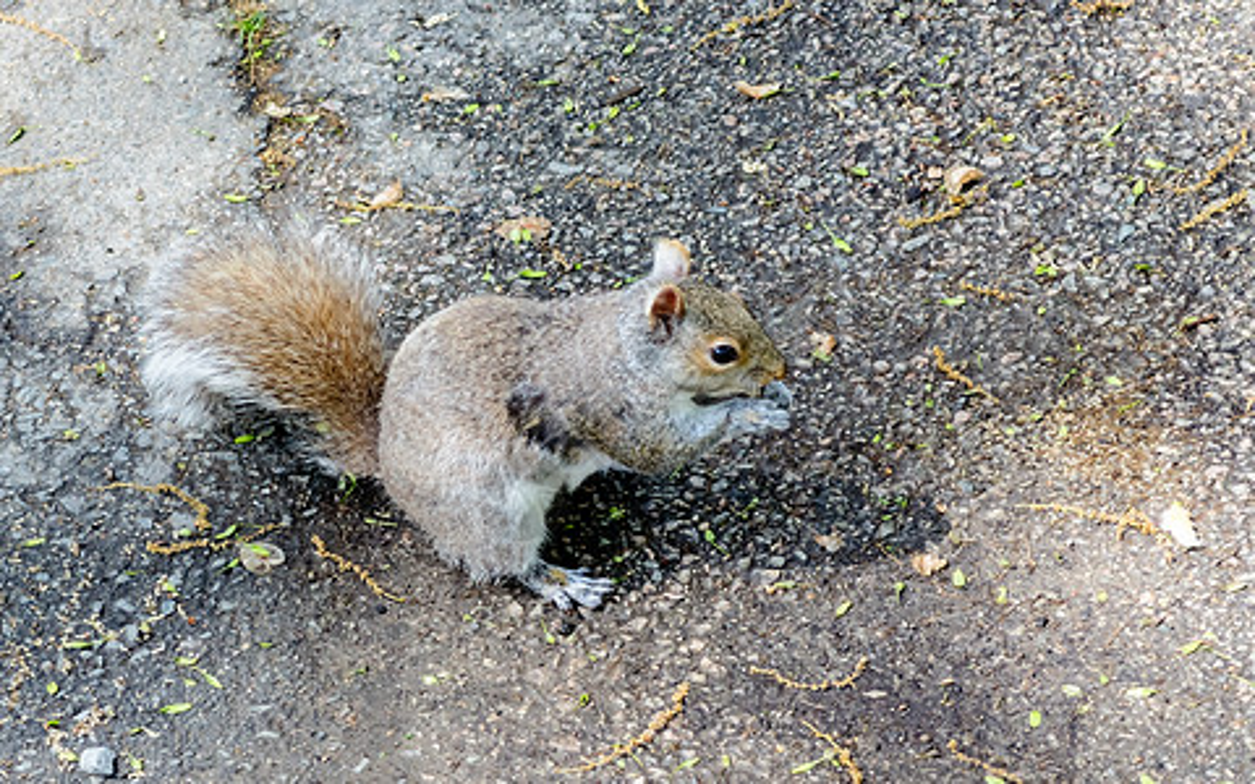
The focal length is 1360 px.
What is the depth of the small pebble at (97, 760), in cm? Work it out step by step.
Edges: (77, 762), (116, 762)
Actual size ≈ 6.3 cm
Apparent size = 116 - 77 = 39 px
Depth = focal length · actual size / apparent size = 1360 · 6.3 / 39 = 219.7 cm
